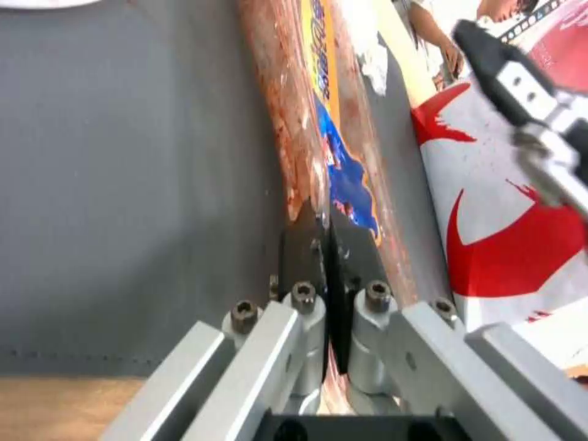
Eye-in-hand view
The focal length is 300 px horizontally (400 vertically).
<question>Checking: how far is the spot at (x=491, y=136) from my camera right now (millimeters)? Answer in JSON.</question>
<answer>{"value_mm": 346}</answer>
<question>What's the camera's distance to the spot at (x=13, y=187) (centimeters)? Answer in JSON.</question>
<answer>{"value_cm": 7.8}</answer>
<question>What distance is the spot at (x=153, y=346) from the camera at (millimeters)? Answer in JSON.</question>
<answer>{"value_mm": 94}</answer>
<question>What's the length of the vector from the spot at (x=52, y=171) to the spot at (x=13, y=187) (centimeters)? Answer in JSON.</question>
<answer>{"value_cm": 0.9}</answer>
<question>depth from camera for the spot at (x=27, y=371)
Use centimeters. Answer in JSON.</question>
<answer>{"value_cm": 7.1}</answer>
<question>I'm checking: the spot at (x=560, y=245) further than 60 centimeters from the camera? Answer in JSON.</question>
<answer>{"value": false}</answer>
